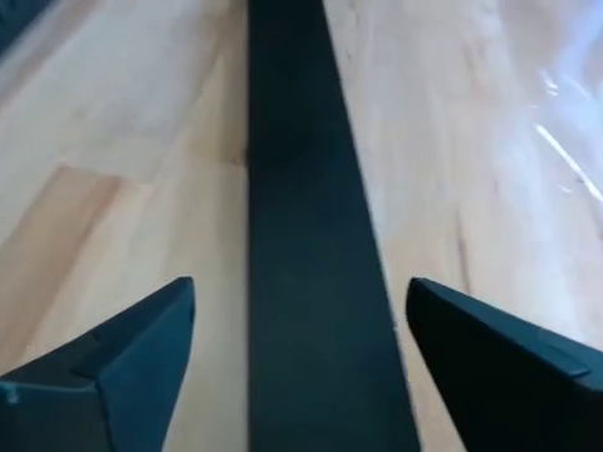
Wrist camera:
Depth of point (146, 54) from the viewer? Answer: 22.5 centimeters
Is point (201, 246) at less than 10 centimeters from the camera? Answer: No
I'd like the distance from the camera to point (501, 63). Answer: 26.5 centimeters
